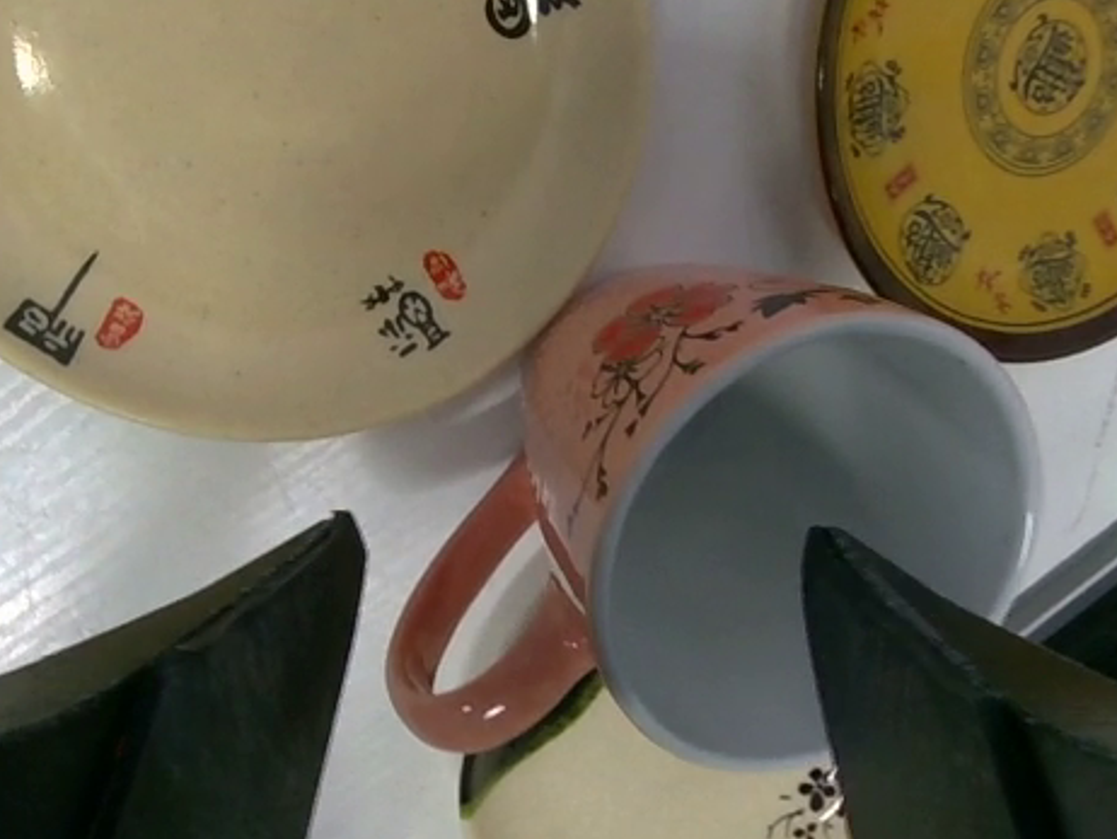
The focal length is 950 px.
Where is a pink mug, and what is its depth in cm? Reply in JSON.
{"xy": [859, 400], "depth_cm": 17.5}
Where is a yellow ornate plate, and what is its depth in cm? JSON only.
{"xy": [1065, 37], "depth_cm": 24.4}
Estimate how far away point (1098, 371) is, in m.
0.29
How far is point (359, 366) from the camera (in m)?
0.21
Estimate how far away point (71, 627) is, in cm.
22.0
